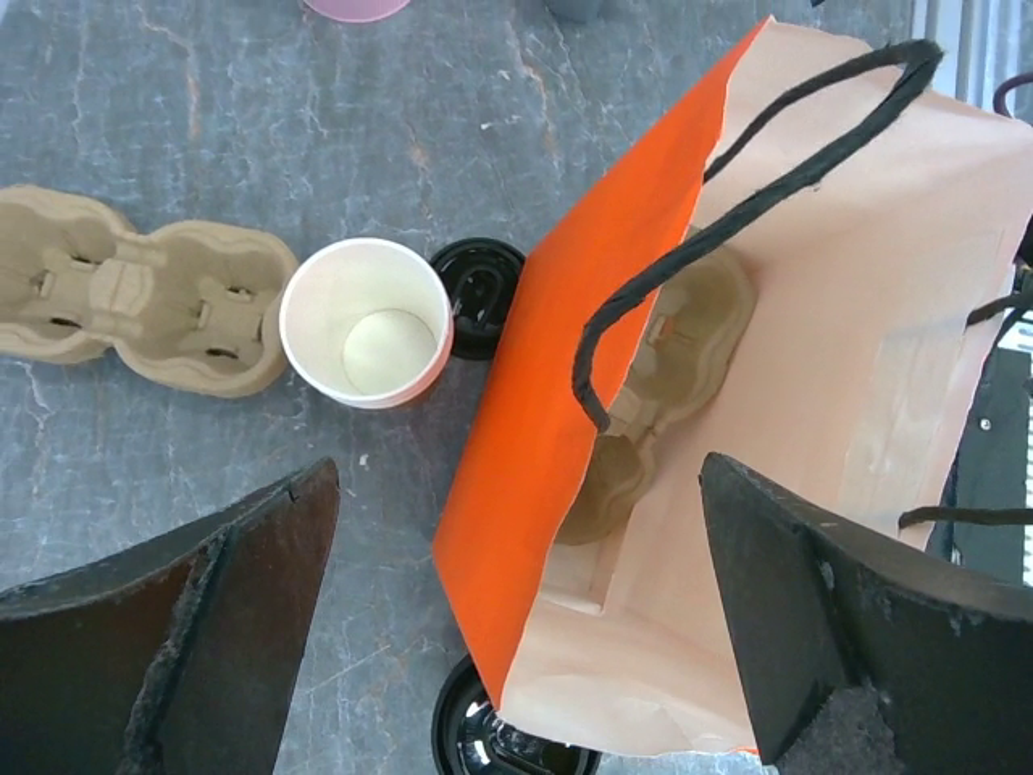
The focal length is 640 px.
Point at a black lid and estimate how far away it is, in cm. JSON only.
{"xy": [478, 270], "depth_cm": 44.2}
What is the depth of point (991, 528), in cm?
44.3
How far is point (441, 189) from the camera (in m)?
0.47
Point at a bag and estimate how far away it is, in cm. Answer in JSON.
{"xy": [823, 364], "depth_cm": 27.2}
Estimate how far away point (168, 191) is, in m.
0.46
